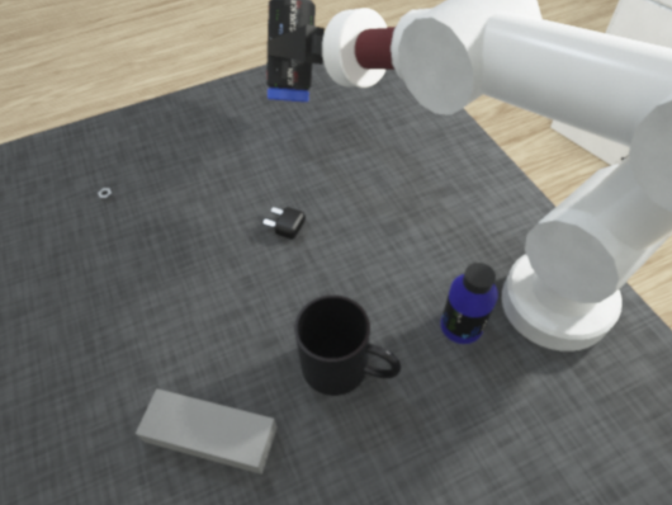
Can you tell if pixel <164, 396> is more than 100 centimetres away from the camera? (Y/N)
N
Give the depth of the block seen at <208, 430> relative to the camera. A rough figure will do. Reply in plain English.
Around 51 centimetres.
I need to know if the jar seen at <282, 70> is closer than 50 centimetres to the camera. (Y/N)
N
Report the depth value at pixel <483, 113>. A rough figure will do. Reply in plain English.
216 centimetres or so.
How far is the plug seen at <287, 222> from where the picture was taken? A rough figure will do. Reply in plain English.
That's 67 centimetres.
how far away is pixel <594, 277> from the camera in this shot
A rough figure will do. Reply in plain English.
The depth is 48 centimetres.
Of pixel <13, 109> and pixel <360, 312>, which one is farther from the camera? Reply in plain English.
My answer is pixel <13, 109>.
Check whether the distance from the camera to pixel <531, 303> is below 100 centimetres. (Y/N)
Y
